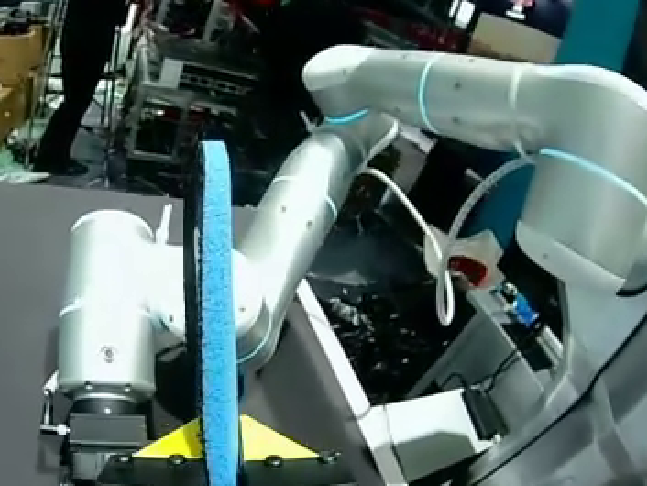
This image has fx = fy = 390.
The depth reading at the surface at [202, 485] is 0.2 feet.
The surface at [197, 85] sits 6.7 feet from the camera.
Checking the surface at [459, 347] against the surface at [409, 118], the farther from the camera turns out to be the surface at [459, 347].
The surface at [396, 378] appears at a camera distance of 5.4 feet.
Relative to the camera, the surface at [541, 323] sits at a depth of 3.5 feet.
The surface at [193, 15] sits 5.7 feet from the camera.
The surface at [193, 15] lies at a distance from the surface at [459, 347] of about 6.5 feet.
